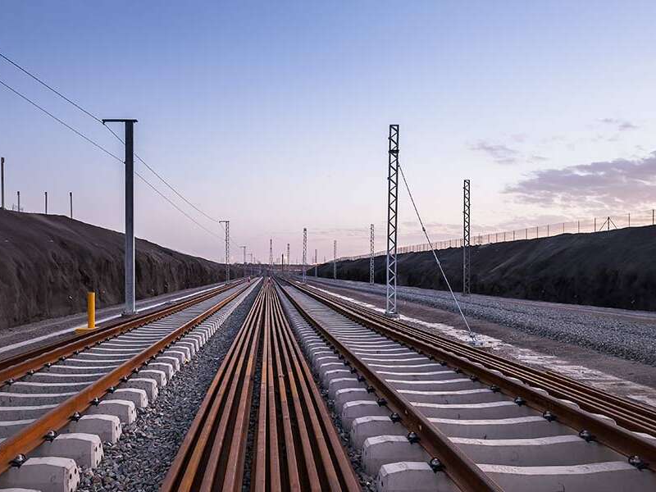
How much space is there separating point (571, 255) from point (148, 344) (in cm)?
5406

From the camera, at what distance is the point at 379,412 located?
654 cm

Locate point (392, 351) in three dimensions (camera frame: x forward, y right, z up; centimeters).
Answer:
(1192, 140, -231)

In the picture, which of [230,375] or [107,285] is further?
[107,285]

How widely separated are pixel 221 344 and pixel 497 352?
768 cm

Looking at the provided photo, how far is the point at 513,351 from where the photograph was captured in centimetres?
1577

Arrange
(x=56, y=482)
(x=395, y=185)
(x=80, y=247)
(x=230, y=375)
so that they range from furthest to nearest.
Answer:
(x=80, y=247)
(x=395, y=185)
(x=230, y=375)
(x=56, y=482)

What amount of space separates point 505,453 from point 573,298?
49.7 metres

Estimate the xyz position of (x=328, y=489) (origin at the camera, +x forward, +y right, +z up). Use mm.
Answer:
(4496, 1, -2021)

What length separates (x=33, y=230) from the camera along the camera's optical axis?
32.4 meters

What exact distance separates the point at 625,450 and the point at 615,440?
151 mm

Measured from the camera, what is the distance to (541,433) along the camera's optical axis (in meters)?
5.76

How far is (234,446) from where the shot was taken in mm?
5208

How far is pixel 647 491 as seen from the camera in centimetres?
428

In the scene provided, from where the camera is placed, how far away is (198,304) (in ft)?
93.2

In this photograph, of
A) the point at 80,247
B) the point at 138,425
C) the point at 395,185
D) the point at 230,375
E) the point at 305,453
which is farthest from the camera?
the point at 80,247

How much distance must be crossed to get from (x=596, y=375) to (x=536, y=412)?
6867 mm

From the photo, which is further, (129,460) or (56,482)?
(129,460)

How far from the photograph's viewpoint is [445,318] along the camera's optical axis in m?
26.1

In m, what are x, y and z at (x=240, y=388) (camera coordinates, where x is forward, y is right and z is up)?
(8.30, -1.35, -2.20)

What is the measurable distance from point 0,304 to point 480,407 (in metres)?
21.3

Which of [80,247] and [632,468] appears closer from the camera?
[632,468]

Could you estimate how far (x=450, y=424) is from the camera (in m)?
5.88
